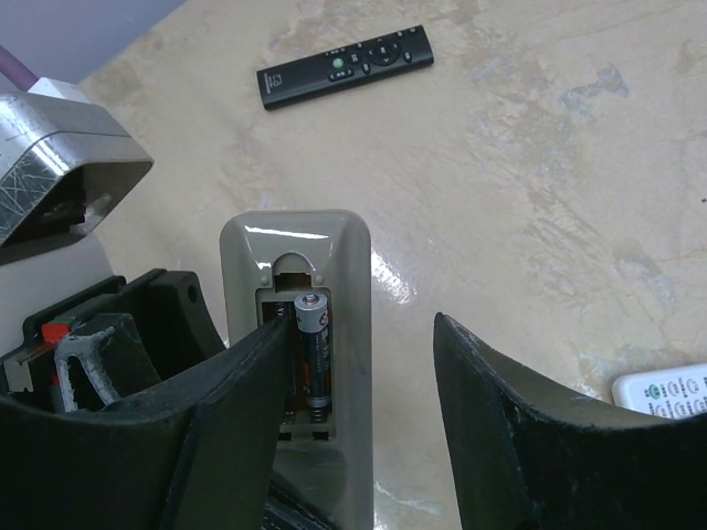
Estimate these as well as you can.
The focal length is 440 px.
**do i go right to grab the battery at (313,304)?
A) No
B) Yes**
A) No

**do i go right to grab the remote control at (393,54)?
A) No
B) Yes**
B) Yes

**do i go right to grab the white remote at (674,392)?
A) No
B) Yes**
B) Yes

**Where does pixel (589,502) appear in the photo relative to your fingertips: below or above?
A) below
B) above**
A) below

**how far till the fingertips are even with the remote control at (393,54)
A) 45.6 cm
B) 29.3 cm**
B) 29.3 cm

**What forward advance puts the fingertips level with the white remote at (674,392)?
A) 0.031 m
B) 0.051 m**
A) 0.031 m

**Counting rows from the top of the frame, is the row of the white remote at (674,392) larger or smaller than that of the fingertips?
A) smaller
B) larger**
B) larger

